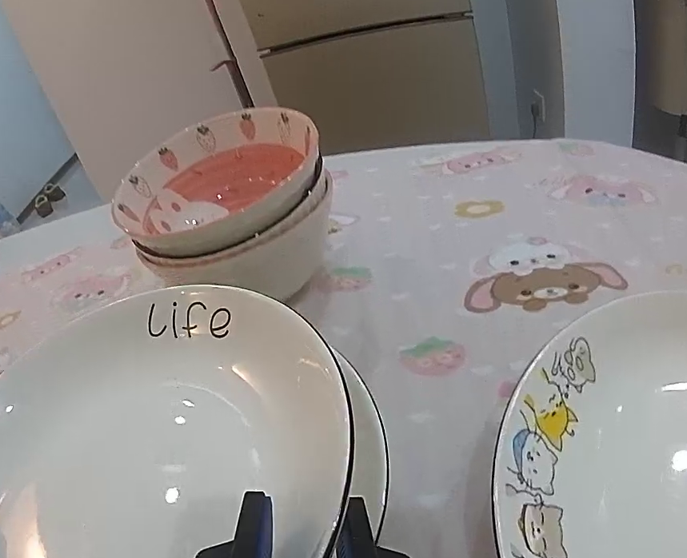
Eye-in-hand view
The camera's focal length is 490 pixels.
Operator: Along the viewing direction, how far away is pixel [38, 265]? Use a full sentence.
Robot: The camera's distance to pixel [38, 265] comes out to 44.9 centimetres.
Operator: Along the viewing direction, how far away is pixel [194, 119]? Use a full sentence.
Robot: The camera's distance to pixel [194, 119] comes out to 167.5 centimetres.
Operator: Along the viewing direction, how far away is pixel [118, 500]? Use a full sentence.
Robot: The camera's distance to pixel [118, 500] comes out to 15.8 centimetres.
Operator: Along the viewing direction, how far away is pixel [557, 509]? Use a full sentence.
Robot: The camera's distance to pixel [557, 509] comes out to 15.3 centimetres.
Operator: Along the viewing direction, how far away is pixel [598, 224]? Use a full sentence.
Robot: The camera's distance to pixel [598, 224] comes out to 30.1 centimetres.
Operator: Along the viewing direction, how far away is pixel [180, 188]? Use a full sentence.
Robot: The camera's distance to pixel [180, 188] comes out to 30.5 centimetres.
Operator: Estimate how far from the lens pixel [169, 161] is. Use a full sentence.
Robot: The range from the camera to pixel [169, 161] is 30.0 centimetres.
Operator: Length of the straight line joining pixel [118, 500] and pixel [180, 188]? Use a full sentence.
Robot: From pixel [118, 500] to pixel [180, 188] it is 20.6 centimetres.
